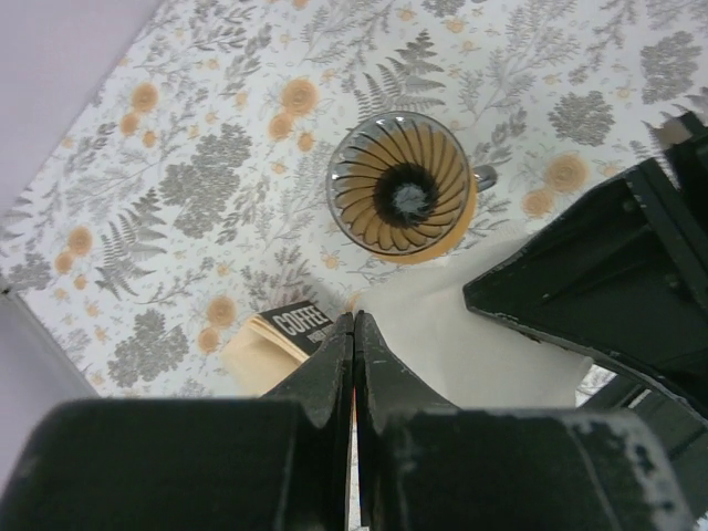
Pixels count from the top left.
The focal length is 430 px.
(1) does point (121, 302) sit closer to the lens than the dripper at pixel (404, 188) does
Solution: no
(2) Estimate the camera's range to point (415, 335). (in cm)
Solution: 15.7 cm
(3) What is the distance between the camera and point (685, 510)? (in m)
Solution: 0.029 m
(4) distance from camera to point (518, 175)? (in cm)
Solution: 46.1 cm
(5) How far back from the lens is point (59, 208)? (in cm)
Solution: 60.4 cm
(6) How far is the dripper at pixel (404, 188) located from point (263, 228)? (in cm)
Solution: 20.4 cm
